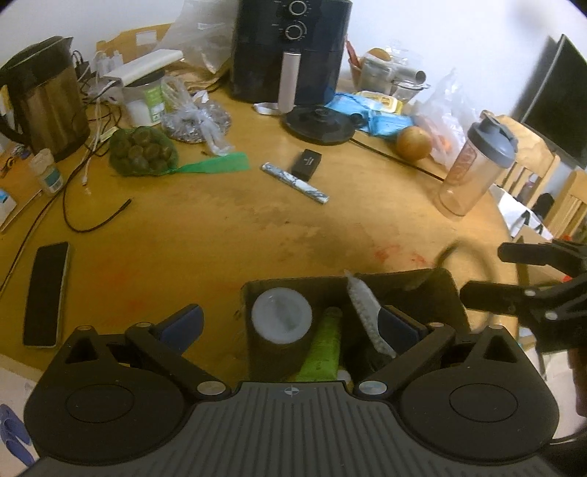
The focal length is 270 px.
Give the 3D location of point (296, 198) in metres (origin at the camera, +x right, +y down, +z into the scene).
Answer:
(0.009, -0.070, 0.408)

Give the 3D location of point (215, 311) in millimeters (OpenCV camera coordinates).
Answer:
(-85, 76, 295)

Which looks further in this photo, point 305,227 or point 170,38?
point 170,38

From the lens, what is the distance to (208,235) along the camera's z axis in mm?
351

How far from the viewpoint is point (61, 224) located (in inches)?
12.67

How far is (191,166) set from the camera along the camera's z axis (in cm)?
41.2

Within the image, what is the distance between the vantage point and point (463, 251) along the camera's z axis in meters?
0.400

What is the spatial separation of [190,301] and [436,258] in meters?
0.357

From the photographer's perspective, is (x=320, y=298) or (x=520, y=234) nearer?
(x=320, y=298)

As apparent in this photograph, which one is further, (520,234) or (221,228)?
(520,234)

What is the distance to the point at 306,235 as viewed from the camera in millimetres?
371

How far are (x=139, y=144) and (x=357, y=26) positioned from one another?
74.9cm

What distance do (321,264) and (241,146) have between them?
267 mm

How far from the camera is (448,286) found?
0.273 m

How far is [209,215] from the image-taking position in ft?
1.213

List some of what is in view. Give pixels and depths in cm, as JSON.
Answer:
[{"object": "wooden table", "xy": [220, 235], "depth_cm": 35.3}, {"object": "cotton-swab pack", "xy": [365, 312], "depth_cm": 22.1}, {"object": "dark container", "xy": [403, 286], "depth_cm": 29.0}]

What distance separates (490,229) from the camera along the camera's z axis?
44.6cm

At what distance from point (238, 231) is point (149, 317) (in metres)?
0.161
